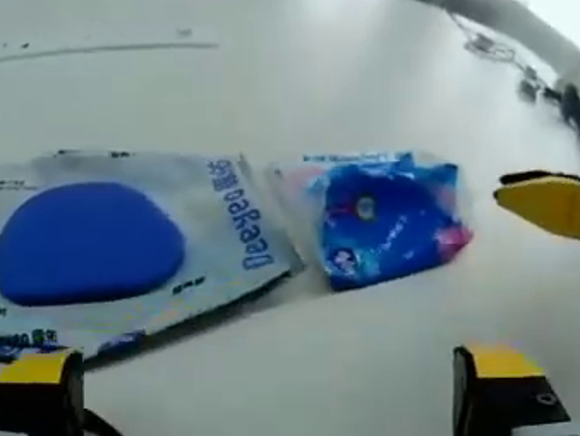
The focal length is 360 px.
The estimated distance from the small blue packet at (386,222) to the surface at (98,208) is 18.5 centimetres.
The estimated distance from the surface at (555,215) to the large white-and-blue packet at (83,249) is 25.1 centimetres.
The estimated distance from the white table at (187,95) to the surface at (407,349) is 26.7 centimetres.
The estimated distance from the thin strip at (103,45) to the surface at (532,153) is 58.6 centimetres.
